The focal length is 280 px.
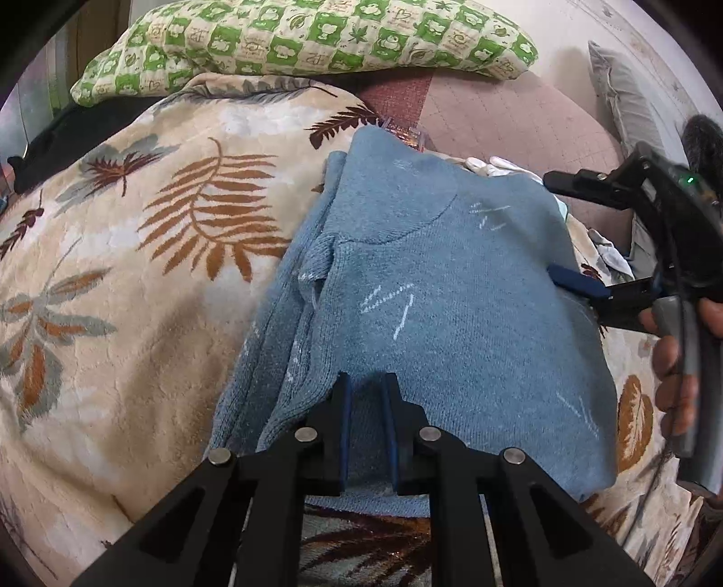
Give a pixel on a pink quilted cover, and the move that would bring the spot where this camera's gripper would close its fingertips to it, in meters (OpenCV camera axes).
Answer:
(510, 118), offset (0.219, -0.316, 0.156)

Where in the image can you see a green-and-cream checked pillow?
[307, 40]

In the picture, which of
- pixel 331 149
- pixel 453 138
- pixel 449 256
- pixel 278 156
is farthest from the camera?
pixel 453 138

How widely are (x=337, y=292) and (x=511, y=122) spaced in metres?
0.390

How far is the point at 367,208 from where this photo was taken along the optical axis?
0.155 metres

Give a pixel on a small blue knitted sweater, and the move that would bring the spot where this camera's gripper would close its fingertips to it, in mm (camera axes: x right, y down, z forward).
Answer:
(452, 289), offset (51, -47, 17)

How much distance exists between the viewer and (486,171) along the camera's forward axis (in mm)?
313

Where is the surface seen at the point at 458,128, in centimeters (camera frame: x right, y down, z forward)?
(14.1, -26.1, 31.6)

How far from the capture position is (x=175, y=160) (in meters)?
0.197

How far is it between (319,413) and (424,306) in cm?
7.9

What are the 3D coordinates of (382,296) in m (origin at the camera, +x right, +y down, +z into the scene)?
(0.011, -0.007, 0.137)

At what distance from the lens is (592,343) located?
0.519 feet

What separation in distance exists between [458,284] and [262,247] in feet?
0.409

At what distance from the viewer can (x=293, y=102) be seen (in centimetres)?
26.7

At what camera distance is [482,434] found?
0.114 m

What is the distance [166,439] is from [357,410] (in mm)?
94

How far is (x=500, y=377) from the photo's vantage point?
0.130 m

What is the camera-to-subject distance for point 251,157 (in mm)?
220

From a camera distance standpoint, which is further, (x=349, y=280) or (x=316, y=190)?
(x=316, y=190)

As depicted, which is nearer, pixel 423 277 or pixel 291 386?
pixel 291 386
